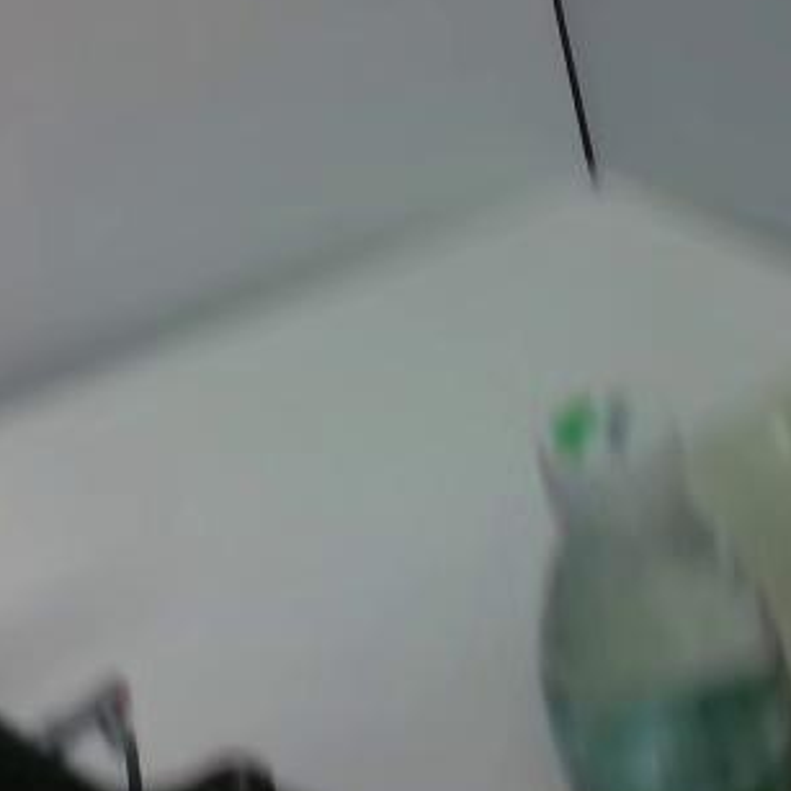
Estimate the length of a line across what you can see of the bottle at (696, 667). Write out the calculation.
Actual size ≈ 5.8 cm
Edges: (544, 698), (781, 651)
Size in pixels = √((781 − 544)² + (698 − 651)²) = 242 px
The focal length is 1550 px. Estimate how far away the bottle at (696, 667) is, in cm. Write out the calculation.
Distance = focal length × actual size / size in pixels = 1550 × 5.8 / 242 = 37.1 cm
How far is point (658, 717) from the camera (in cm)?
35.8
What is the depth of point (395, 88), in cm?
87.6
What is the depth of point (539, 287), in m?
0.83
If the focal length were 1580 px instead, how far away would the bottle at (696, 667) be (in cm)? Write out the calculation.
Distance = focal length × actual size / size in pixels = 1580 × 5.8 / 242 = 37.9 cm
